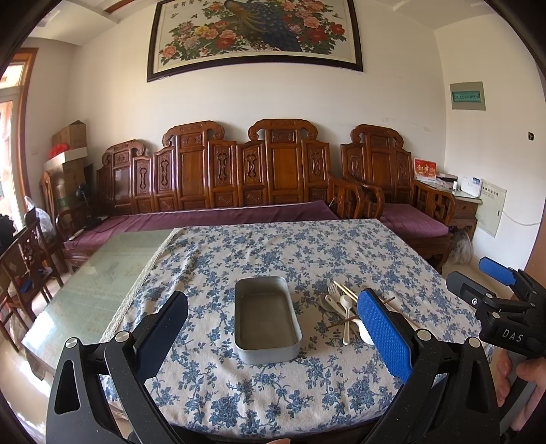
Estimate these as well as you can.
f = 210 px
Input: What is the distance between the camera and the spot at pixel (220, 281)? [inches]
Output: That's 22.6 inches.
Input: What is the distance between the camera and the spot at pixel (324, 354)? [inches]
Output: That's 13.9 inches.
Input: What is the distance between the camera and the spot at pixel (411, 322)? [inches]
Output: That's 15.2 inches.
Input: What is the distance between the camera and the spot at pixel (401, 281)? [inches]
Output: That's 21.0 inches.
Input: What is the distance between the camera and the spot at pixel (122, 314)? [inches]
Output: That's 16.6 inches.
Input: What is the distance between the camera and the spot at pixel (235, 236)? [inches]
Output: That's 32.7 inches.
